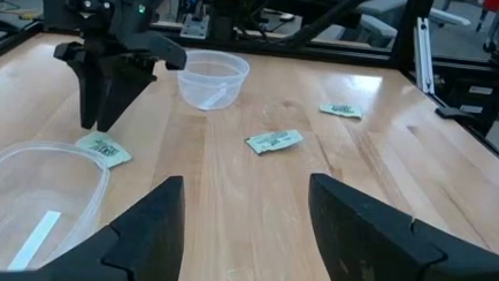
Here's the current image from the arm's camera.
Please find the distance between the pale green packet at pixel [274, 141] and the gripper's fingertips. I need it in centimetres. 34.9
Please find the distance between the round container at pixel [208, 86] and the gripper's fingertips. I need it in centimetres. 39.4
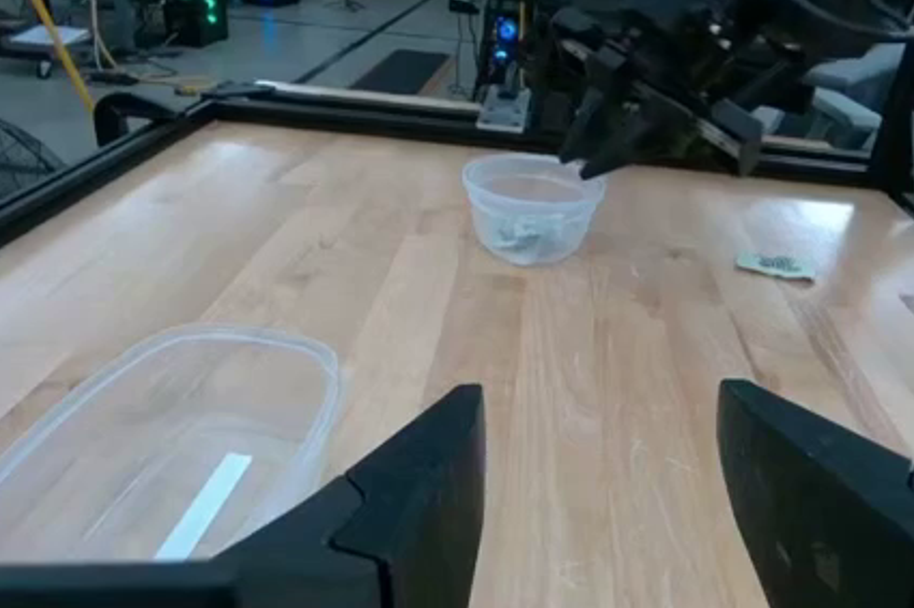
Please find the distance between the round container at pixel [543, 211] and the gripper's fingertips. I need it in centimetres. 38.8
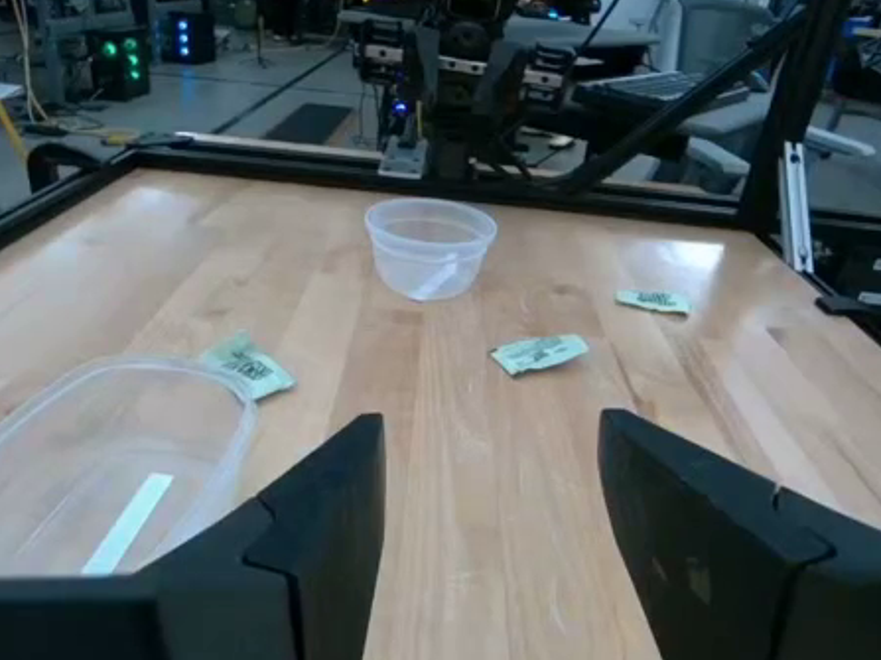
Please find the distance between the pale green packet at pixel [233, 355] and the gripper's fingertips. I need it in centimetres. 33.7
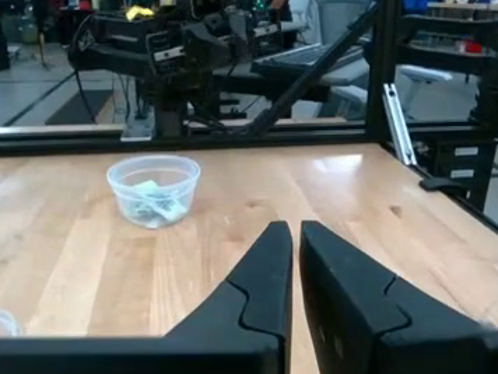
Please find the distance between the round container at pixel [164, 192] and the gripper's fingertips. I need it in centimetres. 40.4
